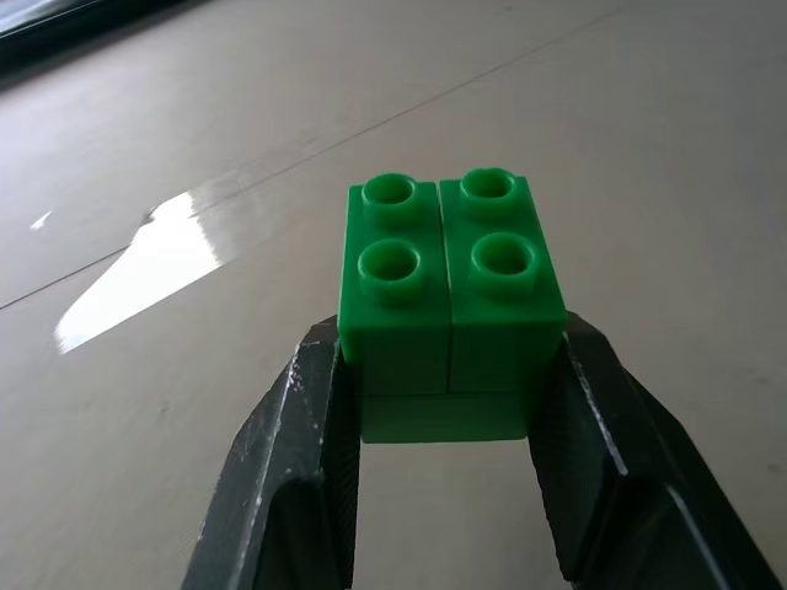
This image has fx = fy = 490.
[request] What's the physical length of the green cube @ x=395, y=307?
[reply] 38 mm
[request] In the real world, how wide is the green cube @ x=395, y=307?
[reply] 16 mm
[request] Depth of the green cube @ x=395, y=307 from the viewer?
[reply] 71 mm
